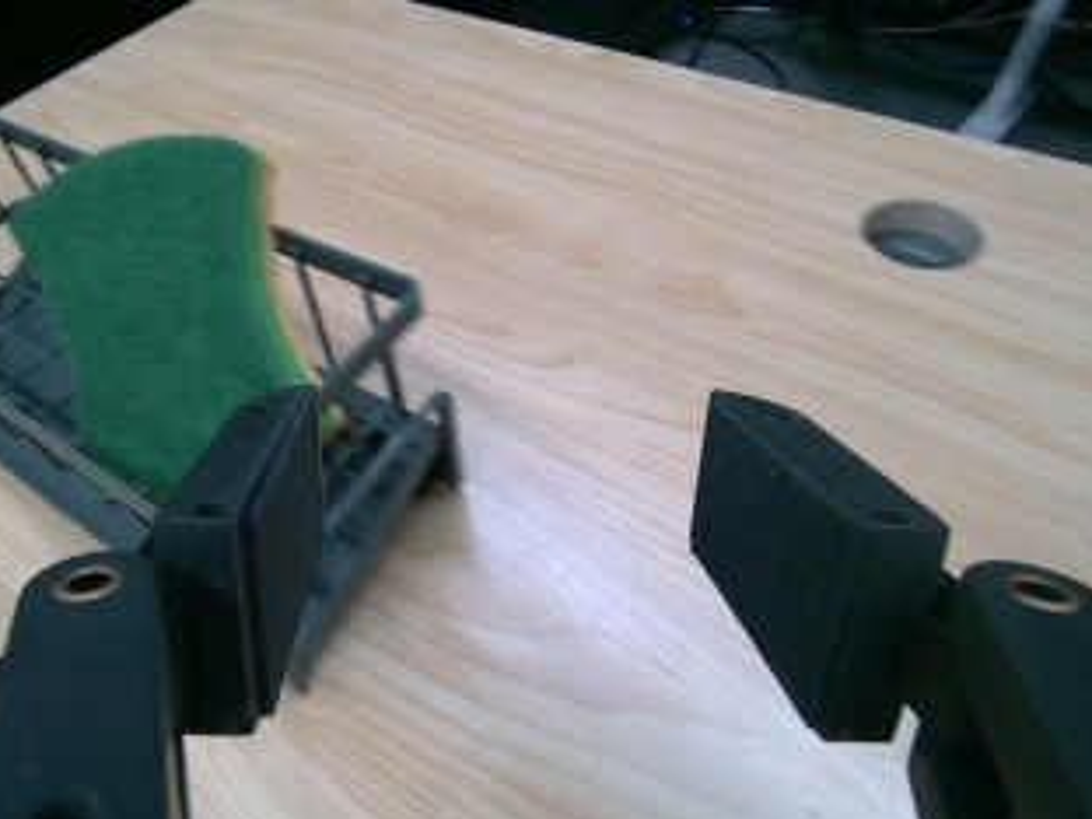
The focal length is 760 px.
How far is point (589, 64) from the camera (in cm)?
46.5
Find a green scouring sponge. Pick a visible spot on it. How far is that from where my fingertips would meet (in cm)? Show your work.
Where the fingertips would meet: at (506, 464), depth ≈ 11.2 cm
Green scouring sponge: at (141, 232), depth ≈ 20.8 cm
Ahead = object depth - fingertip depth = 20.8 - 11.2 = 9.6 cm
Right of the fingertips ≈ -9.3 cm
Down from the fingertips ≈ -5.8 cm
Distance = sqrt(ahead^2 + right^2 + down^2) = sqrt(9.6^2 + (-9.3)^2 + (-5.8)^2) = 14.6 cm
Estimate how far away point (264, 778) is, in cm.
23.1
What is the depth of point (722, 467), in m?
0.095
